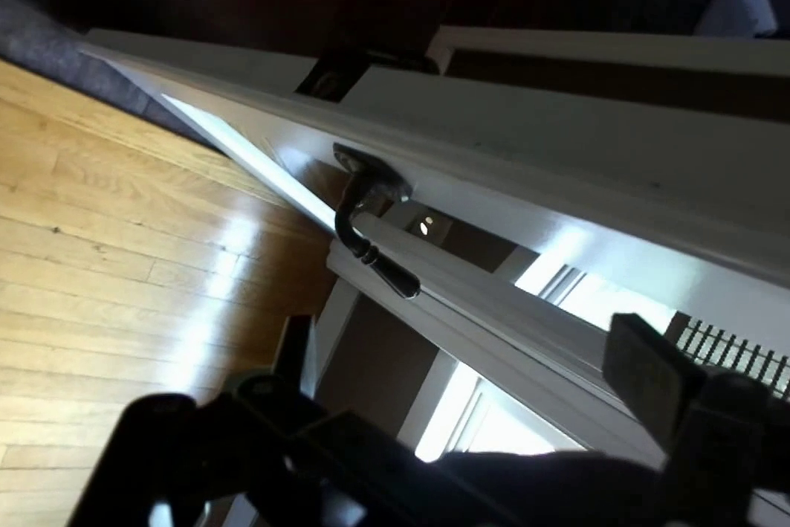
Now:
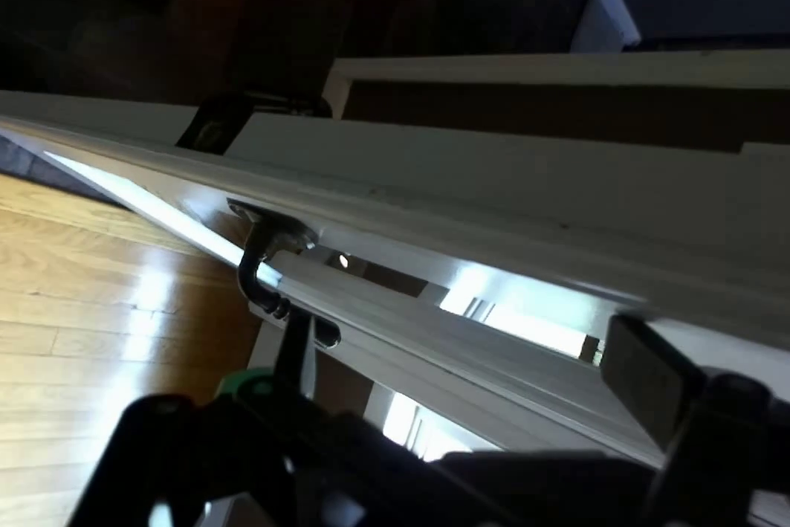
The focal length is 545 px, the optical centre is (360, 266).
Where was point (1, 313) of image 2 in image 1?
[108, 238]
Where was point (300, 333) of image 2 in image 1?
on the gripper
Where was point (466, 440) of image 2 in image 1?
[523, 419]
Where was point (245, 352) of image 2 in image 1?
[317, 305]
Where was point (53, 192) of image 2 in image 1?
[164, 133]
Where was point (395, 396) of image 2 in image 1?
[459, 366]
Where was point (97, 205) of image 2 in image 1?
[200, 149]
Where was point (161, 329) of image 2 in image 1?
[244, 272]
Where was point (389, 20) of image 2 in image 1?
out of view
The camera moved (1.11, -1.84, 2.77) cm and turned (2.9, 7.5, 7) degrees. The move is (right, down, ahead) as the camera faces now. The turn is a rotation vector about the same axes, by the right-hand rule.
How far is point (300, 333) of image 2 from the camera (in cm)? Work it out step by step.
In image 1: it moves with the camera, so can't triangulate
Depth ~ 14.5 cm
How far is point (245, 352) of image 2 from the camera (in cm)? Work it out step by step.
In image 1: (317, 305)
Lens distortion: small
With the camera's turn undone = (317, 305) rotated by (-2.9, -7.5, -7) degrees = (251, 343)
Disparity in y = 343 - 352 = -9 px, too small to triangulate
Depth ~ 148.8 cm
